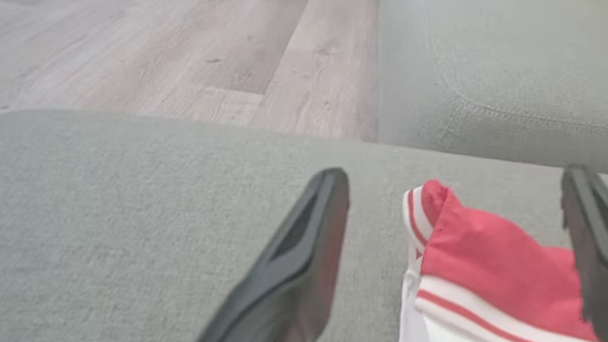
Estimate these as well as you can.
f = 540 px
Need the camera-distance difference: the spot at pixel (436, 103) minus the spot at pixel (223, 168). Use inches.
10.1 inches
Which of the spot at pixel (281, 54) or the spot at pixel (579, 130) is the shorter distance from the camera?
the spot at pixel (579, 130)
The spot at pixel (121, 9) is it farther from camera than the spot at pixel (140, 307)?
yes
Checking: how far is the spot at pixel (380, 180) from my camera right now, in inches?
14.5 inches
